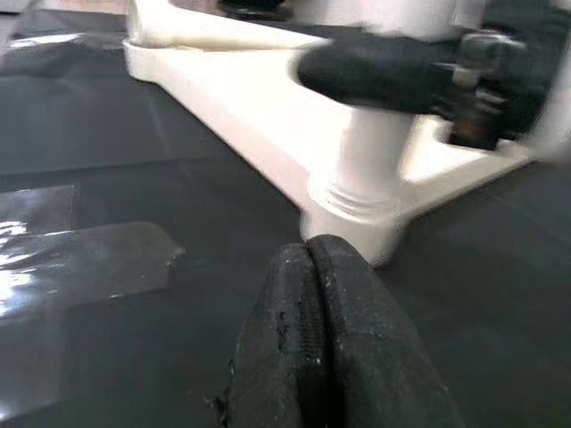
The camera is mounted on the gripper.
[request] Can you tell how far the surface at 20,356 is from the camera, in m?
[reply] 0.145 meters.
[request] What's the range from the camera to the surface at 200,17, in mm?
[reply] 405 millimeters.
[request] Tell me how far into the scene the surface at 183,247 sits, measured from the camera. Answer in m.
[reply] 0.207 meters.
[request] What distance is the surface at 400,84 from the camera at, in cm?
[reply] 11.9 centimeters.
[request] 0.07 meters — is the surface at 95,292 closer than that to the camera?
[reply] Nope.
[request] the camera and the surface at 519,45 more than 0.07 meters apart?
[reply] Yep.
